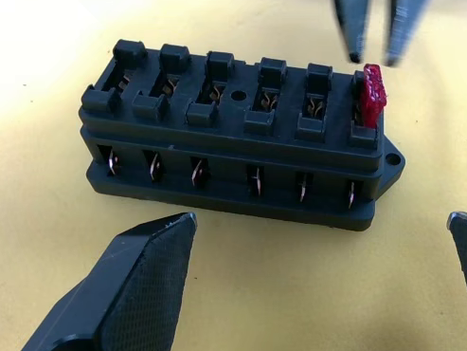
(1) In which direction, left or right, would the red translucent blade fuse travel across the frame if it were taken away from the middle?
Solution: right
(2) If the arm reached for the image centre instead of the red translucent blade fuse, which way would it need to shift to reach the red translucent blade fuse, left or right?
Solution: right
